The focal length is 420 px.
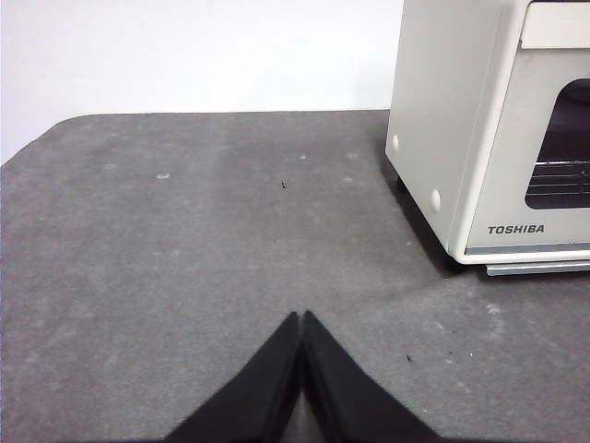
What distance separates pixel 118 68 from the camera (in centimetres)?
66.1

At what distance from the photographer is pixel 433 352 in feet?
0.90

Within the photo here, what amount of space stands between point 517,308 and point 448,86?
0.17 meters

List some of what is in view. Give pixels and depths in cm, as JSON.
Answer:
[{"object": "oven", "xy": [442, 138], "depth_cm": 32.1}]

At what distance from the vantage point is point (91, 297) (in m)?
0.32

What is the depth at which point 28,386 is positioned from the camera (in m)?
0.25

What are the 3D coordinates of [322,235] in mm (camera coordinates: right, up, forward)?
(19, -13, 391)

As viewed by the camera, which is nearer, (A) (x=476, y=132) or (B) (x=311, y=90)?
(A) (x=476, y=132)

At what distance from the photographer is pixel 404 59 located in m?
0.41

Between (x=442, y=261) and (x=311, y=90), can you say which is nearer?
(x=442, y=261)

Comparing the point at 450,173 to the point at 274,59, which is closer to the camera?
the point at 450,173

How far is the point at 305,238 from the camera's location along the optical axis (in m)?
0.39

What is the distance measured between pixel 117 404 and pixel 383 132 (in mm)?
511

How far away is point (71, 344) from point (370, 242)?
247 mm

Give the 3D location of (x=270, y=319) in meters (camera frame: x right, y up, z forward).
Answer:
(-0.022, -0.069, 0.297)

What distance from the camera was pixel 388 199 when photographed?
1.481 ft

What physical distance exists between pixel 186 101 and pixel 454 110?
51.2cm

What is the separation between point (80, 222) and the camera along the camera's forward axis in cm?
40.9
